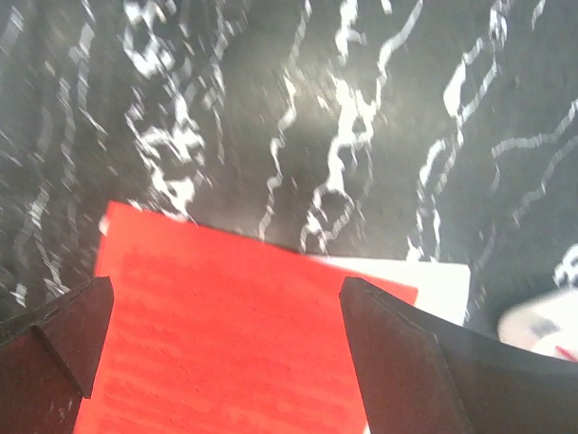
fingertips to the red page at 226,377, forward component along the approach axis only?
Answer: Roughly 0.028 metres.
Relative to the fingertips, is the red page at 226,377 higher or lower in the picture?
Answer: Lower.
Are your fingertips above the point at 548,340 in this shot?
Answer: Yes.
